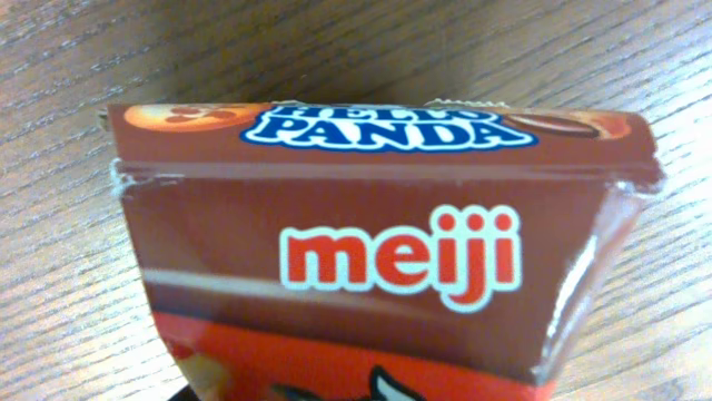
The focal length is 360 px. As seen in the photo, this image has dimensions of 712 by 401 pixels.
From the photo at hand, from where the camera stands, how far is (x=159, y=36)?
0.239 feet

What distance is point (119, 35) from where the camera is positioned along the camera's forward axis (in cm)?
7.2

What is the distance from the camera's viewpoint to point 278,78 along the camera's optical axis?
79 millimetres

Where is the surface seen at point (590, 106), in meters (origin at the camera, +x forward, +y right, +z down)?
(0.091, 0.060, -0.023)

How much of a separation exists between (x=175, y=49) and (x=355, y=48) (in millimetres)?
38

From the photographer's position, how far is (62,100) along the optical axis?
7.5 cm

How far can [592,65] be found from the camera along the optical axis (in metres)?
0.09

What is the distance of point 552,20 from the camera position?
81mm

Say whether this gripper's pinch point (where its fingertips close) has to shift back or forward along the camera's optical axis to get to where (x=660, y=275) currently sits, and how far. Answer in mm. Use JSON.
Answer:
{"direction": "forward", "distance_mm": 21}

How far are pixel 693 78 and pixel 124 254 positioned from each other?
0.15 m

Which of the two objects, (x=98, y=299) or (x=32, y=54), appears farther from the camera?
(x=98, y=299)

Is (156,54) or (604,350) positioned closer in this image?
(156,54)

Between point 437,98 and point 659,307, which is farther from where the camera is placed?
point 659,307

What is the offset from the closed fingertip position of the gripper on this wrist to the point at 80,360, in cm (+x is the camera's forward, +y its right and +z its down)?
(0.6, -7.7, 1.1)

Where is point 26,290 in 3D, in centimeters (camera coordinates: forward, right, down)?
(9.1, -8.3, 2.3)

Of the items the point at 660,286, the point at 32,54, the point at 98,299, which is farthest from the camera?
the point at 660,286

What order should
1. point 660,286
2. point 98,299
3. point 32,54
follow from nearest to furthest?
point 32,54 → point 98,299 → point 660,286

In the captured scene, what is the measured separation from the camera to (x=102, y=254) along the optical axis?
9.0cm

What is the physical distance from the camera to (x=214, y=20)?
0.239 ft

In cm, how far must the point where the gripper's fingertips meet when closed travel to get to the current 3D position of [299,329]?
5.0

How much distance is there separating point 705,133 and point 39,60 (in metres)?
0.16

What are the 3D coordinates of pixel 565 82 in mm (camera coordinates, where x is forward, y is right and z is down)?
(87, 52, -28)

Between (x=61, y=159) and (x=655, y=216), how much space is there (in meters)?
0.16

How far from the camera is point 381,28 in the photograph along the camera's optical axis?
0.254ft

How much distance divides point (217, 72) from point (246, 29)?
0.036 ft

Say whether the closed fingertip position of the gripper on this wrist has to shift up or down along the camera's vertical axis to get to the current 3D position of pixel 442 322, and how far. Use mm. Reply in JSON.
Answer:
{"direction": "up", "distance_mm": 18}
